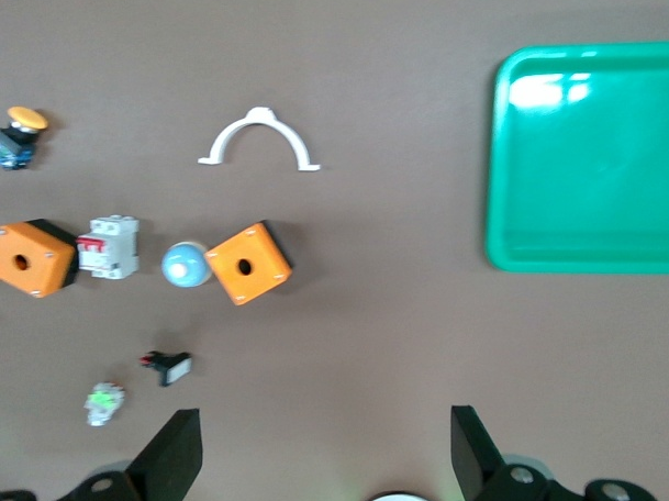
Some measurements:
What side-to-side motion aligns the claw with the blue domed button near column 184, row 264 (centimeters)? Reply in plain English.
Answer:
To be in line with the blue domed button near column 184, row 264, the fingertips should slide 20.7 cm to the left.
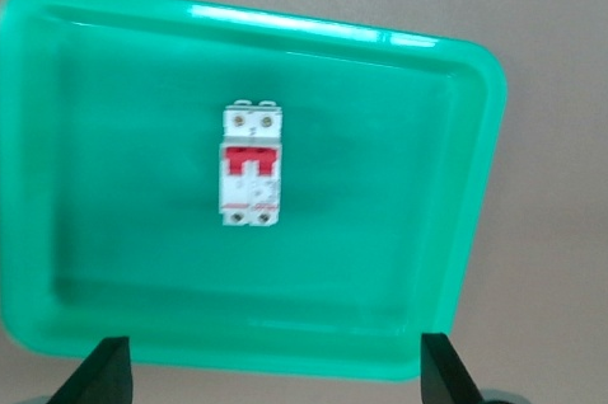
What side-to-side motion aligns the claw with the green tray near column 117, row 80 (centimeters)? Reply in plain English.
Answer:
To be in line with the green tray near column 117, row 80, the fingertips should slide 11.8 cm to the left.
